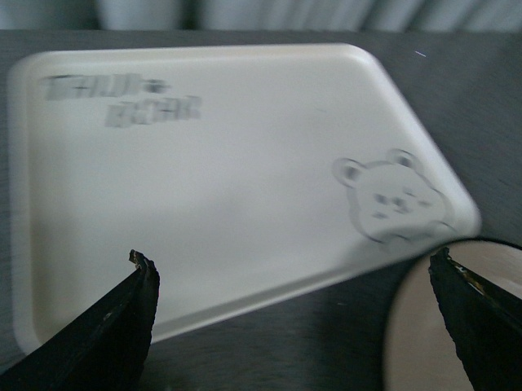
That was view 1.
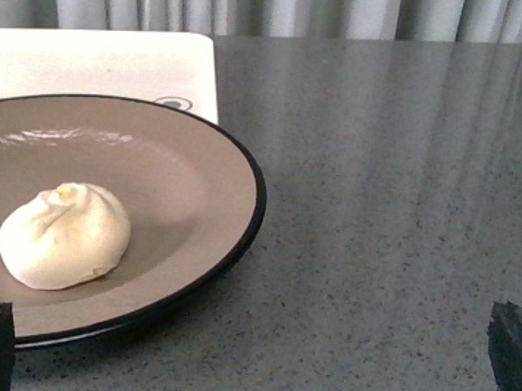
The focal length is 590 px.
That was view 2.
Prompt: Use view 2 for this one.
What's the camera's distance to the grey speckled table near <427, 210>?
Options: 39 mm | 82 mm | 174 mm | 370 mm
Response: 370 mm

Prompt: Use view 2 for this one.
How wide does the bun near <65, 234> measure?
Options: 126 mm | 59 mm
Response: 59 mm

